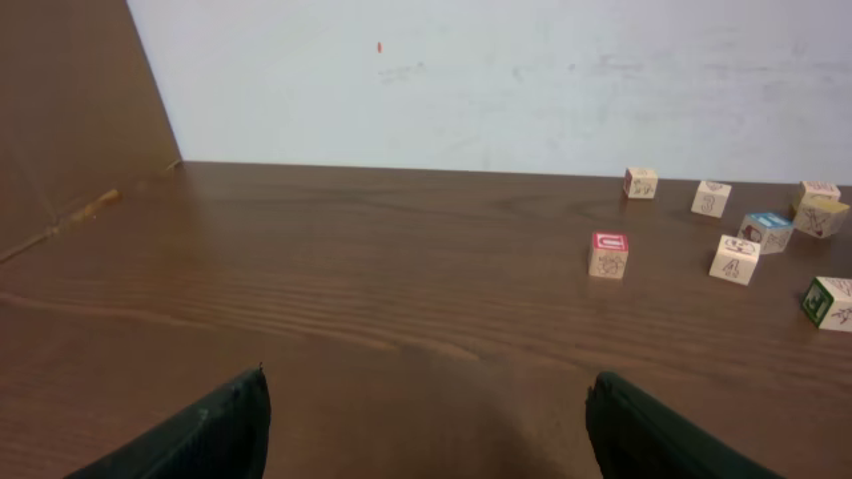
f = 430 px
Query: With the gripper at the image centre, which of its sides is less likely to bump the lined block at (607,253), right or left?
Result: left
Query: If a crop mistakenly cut the small cream wooden block at (738,252) out of the photo, which half was removed, left or right?
Result: right
Query: If the lined block at (607,253) stays put and the small cream wooden block at (738,252) is nudged so they touch, which way is the small cream wooden block at (738,252) nudged, right or left, as the camera sees it?
Result: left
